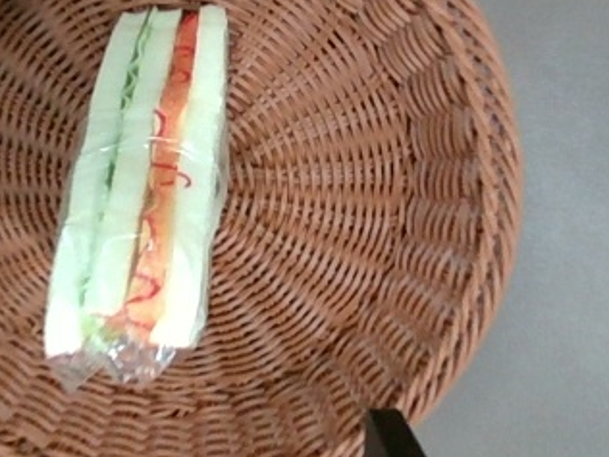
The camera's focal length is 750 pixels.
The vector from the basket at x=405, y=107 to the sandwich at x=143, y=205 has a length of 5.5 in.
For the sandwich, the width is 2.2 in.
